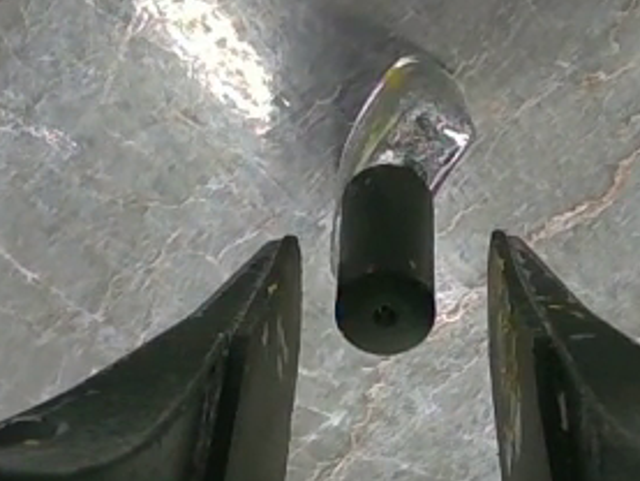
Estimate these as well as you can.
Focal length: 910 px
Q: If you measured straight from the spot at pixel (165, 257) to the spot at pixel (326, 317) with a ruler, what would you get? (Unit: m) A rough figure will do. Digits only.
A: 0.04
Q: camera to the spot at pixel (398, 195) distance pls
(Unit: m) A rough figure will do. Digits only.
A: 0.15
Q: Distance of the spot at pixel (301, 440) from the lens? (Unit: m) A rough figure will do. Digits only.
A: 0.23
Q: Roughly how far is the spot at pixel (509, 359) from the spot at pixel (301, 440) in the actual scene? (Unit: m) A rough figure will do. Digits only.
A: 0.11
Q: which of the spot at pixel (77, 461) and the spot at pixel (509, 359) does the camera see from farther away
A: spot at pixel (509, 359)
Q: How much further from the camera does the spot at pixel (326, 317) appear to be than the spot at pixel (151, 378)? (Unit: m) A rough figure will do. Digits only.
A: 0.12
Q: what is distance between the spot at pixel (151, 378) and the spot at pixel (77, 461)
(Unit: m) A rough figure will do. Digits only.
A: 0.03
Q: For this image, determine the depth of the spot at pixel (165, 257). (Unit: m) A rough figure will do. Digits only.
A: 0.21
